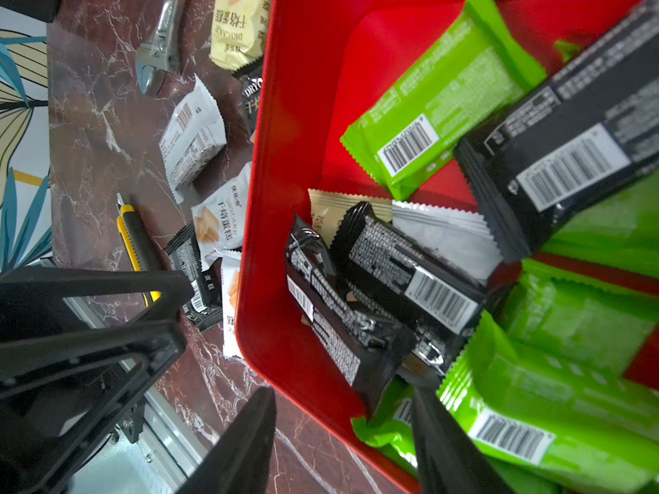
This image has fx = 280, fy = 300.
In the gripper's forward direction, the gap from the tips to the cookies at (406, 273) measures 4.5 cm.
To grasp the cookies at (406, 273), the jaws have to slide right.
Aligning the fingers with the cookies at (406, 273), as seen in the wrist camera, takes a vertical move of 2.0 cm up.
